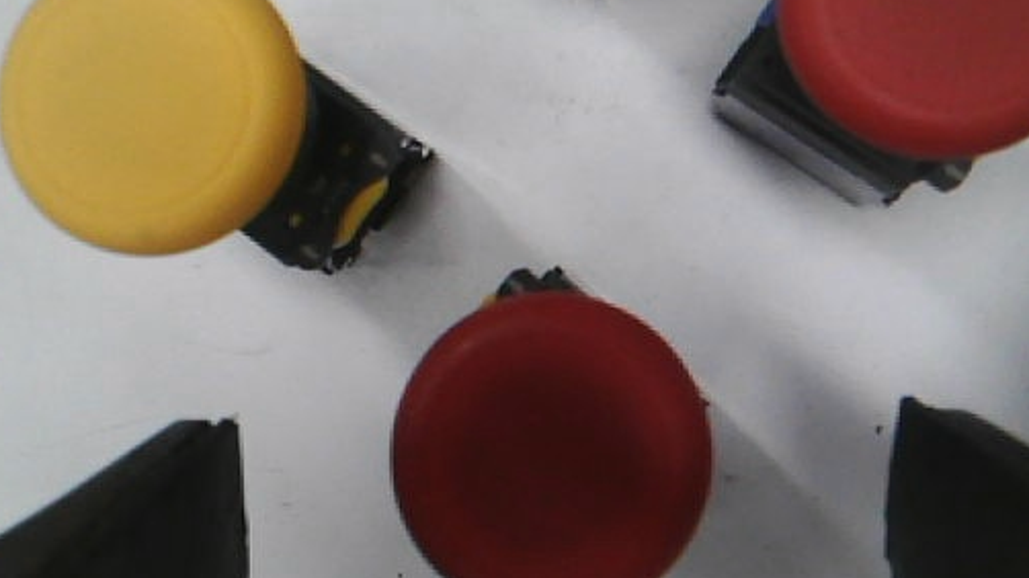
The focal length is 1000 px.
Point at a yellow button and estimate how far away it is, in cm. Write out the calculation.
Pixel: (154, 80)
Opposite edges: (1, 100), (306, 100)
Size in the image = 306 - 1 = 305 px
Actual size ≈ 3.7 cm
Distance from the camera = focal length * actual size / size in the image = 1000 * 3.7 / 305 = 12.1 cm
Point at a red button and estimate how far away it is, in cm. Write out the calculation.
Pixel: (554, 443)
Opposite edges: (392, 456), (710, 456)
Size in the image = 710 - 392 = 318 px
Actual size ≈ 3.8 cm
Distance from the camera = focal length * actual size / size in the image = 1000 * 3.8 / 318 = 11.9 cm
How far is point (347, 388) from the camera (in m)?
0.20
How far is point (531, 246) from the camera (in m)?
0.19
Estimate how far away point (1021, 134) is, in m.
0.12
